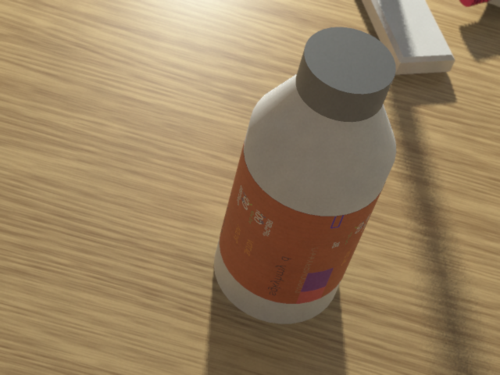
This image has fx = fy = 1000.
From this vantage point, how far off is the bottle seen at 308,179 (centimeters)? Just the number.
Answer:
32.7
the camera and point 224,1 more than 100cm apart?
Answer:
no
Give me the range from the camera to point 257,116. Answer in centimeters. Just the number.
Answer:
34.0
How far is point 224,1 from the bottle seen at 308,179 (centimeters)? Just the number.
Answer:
20.4
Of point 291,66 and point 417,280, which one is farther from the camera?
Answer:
point 291,66
